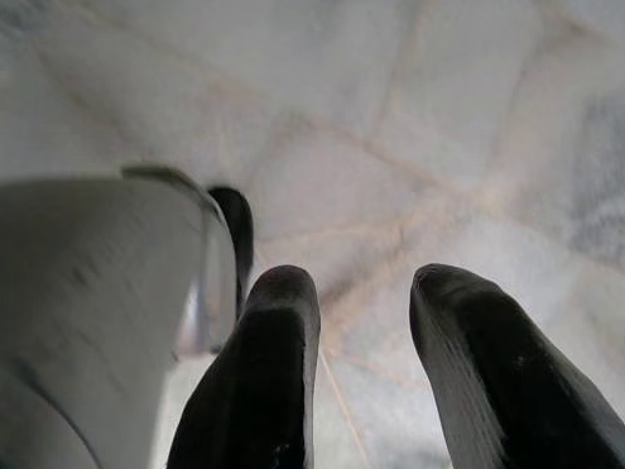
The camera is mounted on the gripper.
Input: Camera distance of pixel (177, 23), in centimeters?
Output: Maybe 60.6 cm.
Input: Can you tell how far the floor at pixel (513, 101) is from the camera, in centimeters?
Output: 63.4 cm.
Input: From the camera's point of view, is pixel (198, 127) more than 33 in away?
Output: Nope
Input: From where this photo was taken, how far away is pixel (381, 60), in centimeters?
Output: Close to 62.2 cm.
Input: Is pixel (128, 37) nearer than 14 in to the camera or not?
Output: Nope
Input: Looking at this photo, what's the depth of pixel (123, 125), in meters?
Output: 0.605 m.
